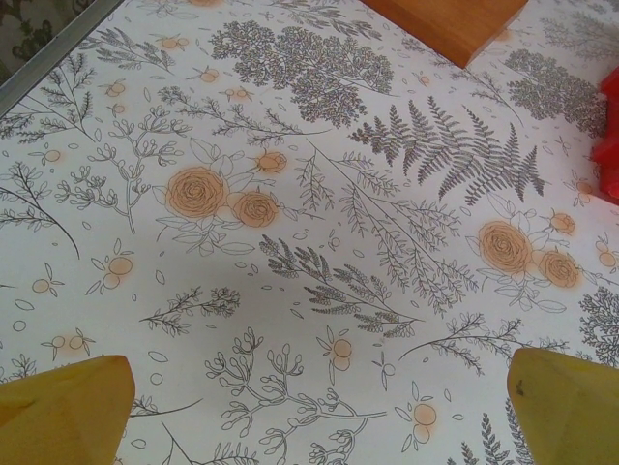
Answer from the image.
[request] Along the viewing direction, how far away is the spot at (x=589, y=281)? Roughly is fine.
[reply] ~26 centimeters
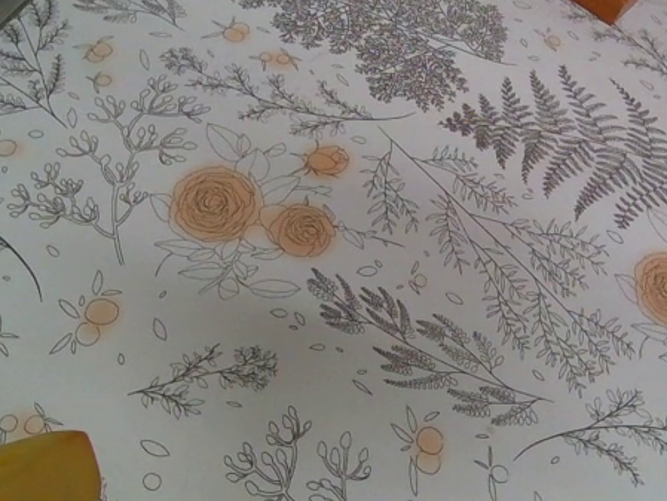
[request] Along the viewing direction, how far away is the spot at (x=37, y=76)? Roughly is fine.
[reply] ~29 centimeters
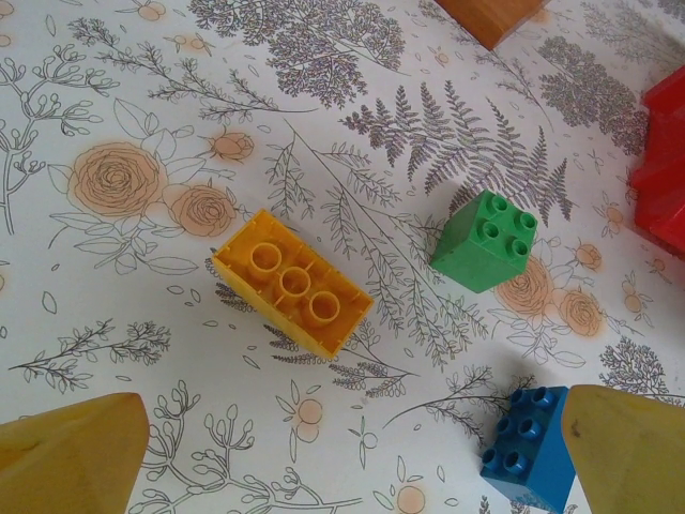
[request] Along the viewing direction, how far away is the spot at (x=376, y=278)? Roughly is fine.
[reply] ~21 centimeters
